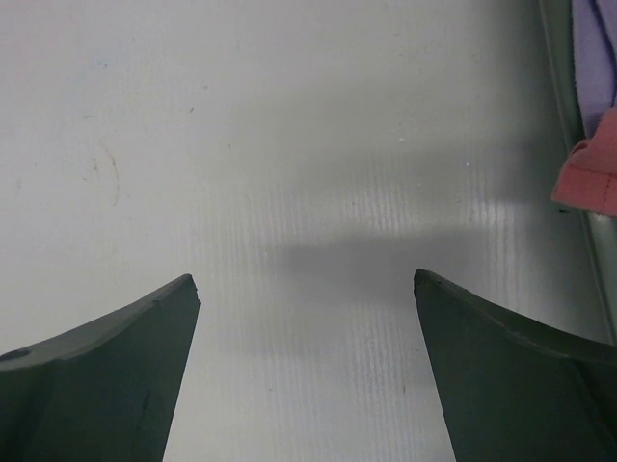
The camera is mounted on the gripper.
Question: Is the point at (551, 441) out past 30 millimeters from the camera?
Answer: Yes

Question: Please compare the point at (178, 292) and the point at (42, 67) and say which is nearer to the camera.
Answer: Should be the point at (178, 292).

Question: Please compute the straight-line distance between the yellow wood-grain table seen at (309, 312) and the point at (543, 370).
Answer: I don't see any yellow wood-grain table in this image.

